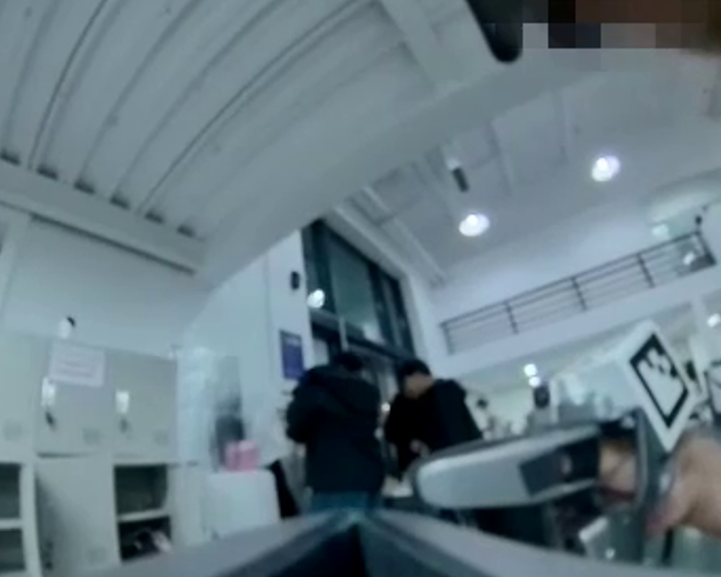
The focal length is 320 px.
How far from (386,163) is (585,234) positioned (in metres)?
6.002

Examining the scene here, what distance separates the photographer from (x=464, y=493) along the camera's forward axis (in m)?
0.139

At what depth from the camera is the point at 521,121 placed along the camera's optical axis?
15.145 ft

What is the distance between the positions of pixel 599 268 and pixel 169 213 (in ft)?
22.187

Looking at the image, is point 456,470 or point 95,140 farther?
point 95,140

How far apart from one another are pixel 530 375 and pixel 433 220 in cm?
369.4

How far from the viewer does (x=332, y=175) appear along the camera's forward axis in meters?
1.619

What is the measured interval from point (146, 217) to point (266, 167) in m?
0.862

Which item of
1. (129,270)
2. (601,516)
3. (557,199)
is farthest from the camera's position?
(557,199)

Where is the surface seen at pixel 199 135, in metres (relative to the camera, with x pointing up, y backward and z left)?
(0.827, -1.540, 0.819)

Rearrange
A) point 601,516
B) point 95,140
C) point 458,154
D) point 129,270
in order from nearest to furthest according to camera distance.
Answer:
point 601,516 → point 95,140 → point 129,270 → point 458,154

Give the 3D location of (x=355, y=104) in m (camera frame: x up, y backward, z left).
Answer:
(0.919, -1.535, 0.022)

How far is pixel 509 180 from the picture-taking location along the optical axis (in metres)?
5.640

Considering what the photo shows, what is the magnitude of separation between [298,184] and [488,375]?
19.322ft

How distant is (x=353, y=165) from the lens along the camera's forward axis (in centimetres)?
158.2

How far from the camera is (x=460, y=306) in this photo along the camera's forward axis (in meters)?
6.653

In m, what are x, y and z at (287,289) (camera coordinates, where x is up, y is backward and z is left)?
(0.001, -2.985, 0.684)

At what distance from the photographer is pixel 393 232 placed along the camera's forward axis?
5.877 meters

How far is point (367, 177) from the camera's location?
1.655 metres

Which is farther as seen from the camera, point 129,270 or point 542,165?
point 542,165

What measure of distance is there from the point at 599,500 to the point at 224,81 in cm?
180.4

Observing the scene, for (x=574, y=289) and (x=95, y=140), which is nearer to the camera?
(x=95, y=140)

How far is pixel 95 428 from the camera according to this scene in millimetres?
889
